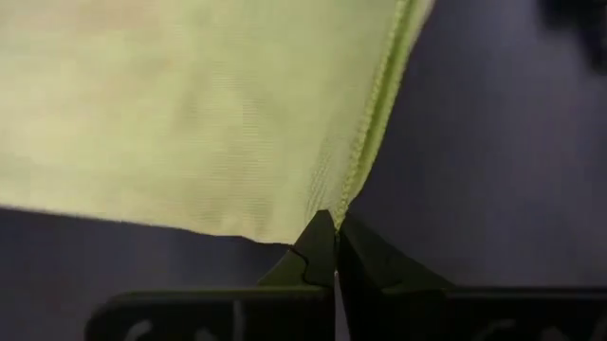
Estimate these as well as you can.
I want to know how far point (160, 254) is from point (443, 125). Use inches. Roughly 6.9 in.
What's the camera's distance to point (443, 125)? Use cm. About 18.5 cm.
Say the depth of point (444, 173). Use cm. It's roughly 18.3 cm from the lens.
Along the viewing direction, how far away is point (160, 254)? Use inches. The camera is 6.3 in from point (160, 254).
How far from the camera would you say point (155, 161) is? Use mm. 157 mm.
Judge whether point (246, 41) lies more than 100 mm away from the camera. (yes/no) yes
